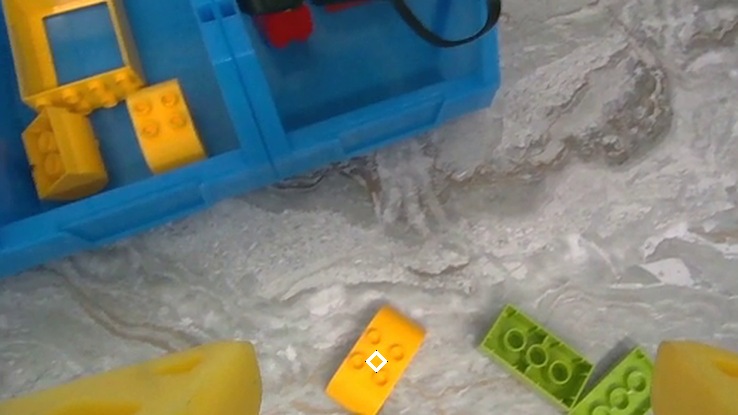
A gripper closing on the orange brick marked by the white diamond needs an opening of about 3 cm.
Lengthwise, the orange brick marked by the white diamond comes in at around 6 cm.
